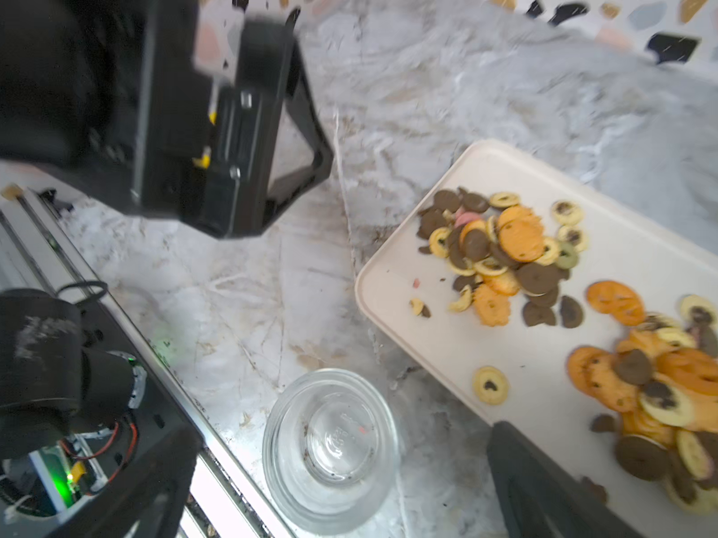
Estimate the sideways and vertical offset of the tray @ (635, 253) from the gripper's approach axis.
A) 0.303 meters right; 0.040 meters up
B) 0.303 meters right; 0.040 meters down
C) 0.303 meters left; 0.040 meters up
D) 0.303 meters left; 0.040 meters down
B) 0.303 meters right; 0.040 meters down
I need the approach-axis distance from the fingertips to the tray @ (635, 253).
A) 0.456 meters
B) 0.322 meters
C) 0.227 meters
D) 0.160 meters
C) 0.227 meters
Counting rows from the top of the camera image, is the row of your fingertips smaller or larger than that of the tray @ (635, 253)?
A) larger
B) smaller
A) larger
